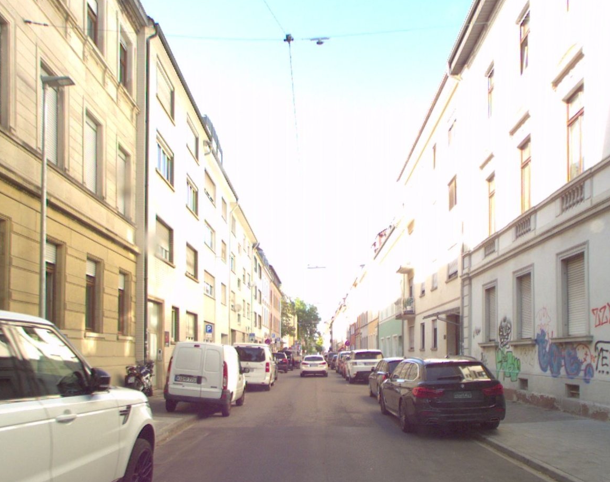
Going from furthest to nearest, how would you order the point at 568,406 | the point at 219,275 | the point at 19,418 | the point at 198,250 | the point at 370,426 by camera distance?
the point at 219,275 > the point at 198,250 > the point at 568,406 > the point at 370,426 > the point at 19,418

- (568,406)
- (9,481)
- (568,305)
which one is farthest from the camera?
(568,305)

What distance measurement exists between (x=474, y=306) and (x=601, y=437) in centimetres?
1105

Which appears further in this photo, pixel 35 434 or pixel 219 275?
pixel 219 275

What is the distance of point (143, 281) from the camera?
1747 cm

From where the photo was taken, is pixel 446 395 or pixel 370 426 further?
pixel 370 426

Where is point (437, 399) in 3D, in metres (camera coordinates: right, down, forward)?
(2.41, 2.82, 8.94)

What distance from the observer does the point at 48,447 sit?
9.46 ft

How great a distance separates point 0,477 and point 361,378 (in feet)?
79.9

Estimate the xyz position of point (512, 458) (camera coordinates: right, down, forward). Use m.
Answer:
(3.12, 3.17, 7.23)

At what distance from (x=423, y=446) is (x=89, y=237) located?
408 inches

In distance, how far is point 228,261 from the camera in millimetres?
36106

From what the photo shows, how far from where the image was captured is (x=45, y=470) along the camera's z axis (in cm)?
288

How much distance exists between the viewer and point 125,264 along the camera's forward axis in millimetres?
16458

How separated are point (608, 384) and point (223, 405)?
28.0 ft

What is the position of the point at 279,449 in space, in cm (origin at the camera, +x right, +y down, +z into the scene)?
(-40, 323, 764)

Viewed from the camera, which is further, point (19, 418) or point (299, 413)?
point (299, 413)

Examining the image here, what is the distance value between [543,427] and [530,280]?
18.9 feet

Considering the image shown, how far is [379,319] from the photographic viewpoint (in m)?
46.8

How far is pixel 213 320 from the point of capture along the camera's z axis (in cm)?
2689

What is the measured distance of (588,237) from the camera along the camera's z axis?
11313 millimetres

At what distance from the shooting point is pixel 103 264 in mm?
14801

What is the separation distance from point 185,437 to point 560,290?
9274 mm
